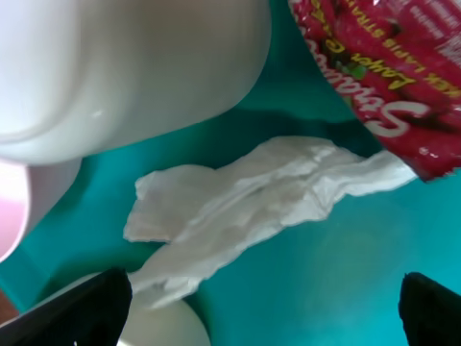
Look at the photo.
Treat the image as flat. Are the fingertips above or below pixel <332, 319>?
The fingertips appear above pixel <332, 319> in the image.
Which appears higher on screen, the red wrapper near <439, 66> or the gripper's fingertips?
In the frame, the red wrapper near <439, 66> appears higher than the gripper's fingertips.
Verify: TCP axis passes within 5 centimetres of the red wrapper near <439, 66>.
No
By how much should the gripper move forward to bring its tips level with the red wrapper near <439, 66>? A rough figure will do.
About 0.02 metres, forward only.
